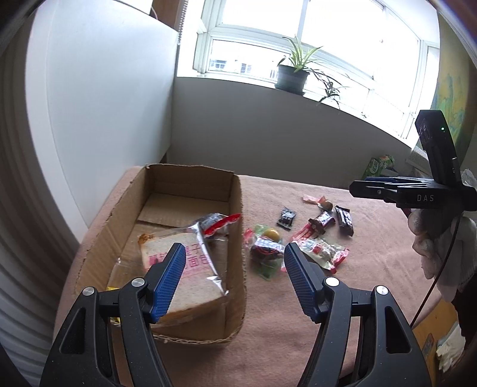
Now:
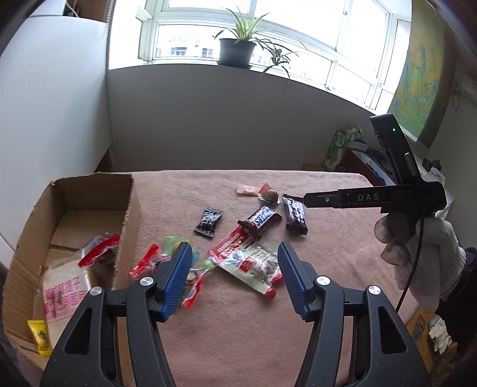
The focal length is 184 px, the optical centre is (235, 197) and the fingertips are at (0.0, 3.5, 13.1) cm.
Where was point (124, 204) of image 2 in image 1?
[218, 196]
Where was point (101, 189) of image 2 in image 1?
[197, 180]
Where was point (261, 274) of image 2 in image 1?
[326, 256]
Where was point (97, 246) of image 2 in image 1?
[219, 221]
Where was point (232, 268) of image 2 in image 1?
[307, 251]
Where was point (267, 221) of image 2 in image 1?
[328, 222]
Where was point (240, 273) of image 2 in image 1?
[313, 254]
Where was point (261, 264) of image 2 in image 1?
[327, 250]
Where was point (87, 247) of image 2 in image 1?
[207, 221]
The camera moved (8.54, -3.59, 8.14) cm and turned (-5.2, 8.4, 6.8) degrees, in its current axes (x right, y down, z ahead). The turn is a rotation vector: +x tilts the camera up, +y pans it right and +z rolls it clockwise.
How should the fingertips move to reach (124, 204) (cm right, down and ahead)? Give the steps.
In image 1: (218, 196)
Lens distortion: too large to triangulate
Depth by eye ≈ 23.8 cm
Right of the camera ≈ -16.5 cm
Down from the camera ≈ 1.1 cm
From the fingertips = (right, down, depth) − fingertips = (-16.5, 1.1, 23.8) − (0.0, 3.5, 13.1) = (-16.5, -2.4, 10.7) cm
Is that point where the fingertips would close? no
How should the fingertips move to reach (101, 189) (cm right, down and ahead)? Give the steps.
In image 1: (197, 180)
Lens distortion: too large to triangulate
Depth by eye ≈ 21.6 cm
Right of the camera ≈ -19.5 cm
Down from the camera ≈ -1.1 cm
From the fingertips = (right, down, depth) − fingertips = (-19.5, -1.1, 21.6) − (0.0, 3.5, 13.1) = (-19.5, -4.6, 8.5) cm
Is that point where the fingertips would close? no
